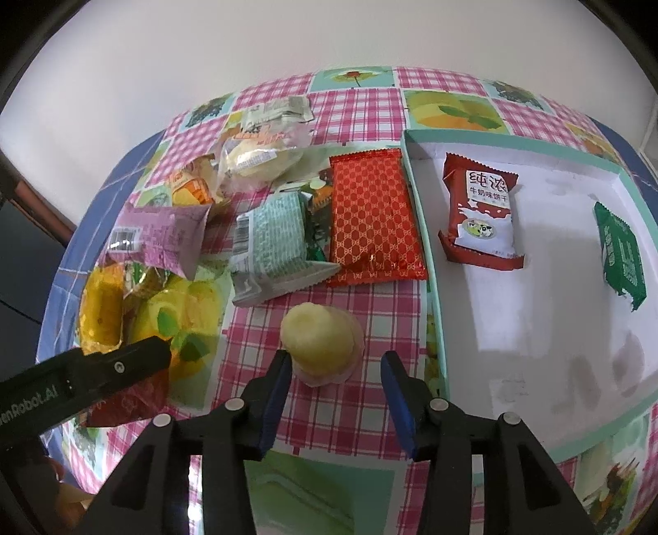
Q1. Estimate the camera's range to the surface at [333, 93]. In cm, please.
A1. 24.9

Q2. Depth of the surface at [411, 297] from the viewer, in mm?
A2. 142

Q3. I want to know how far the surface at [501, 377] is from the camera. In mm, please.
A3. 110

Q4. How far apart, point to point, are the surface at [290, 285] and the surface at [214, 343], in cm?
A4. 6.8

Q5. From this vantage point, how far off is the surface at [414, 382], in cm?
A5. 9.0

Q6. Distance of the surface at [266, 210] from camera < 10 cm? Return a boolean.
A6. False

